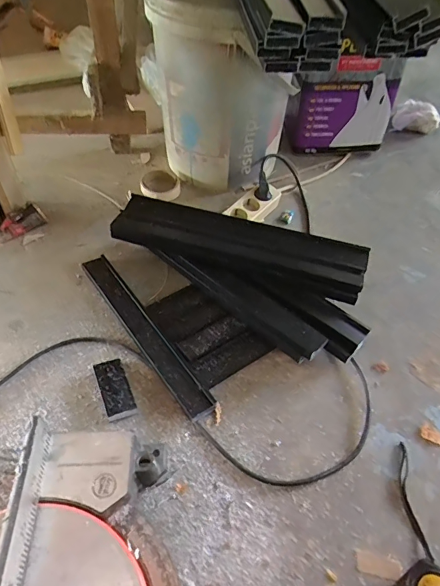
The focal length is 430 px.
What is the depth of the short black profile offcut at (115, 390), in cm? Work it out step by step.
Edge pixels: (106, 361), (124, 418)
Actual span ≈ 9.2 cm
Span in the image = sqrt((124 - 106)^2 + (418 - 361)^2) = 60 px
Distance from the camera = focal length * actual span / span in the image = 430 * 9.2 / 60 = 65.9 cm
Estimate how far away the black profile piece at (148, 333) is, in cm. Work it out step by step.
Edge pixels: (90, 260), (205, 413)
Actual span ≈ 32.5 cm
Span in the image = sqrt((205 - 90)^2 + (413 - 260)^2) = 191 px
Distance from the camera = focal length * actual span / span in the image = 430 * 32.5 / 191 = 73.2 cm
